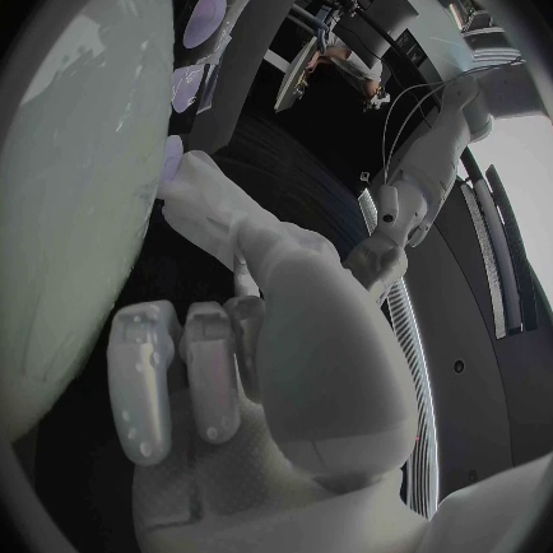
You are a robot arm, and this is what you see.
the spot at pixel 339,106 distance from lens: 1.7 m
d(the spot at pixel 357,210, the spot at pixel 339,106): 1.1 m
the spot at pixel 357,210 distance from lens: 2.0 m
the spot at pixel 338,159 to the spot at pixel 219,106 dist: 2.2 m
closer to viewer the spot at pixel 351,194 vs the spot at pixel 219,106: the spot at pixel 219,106
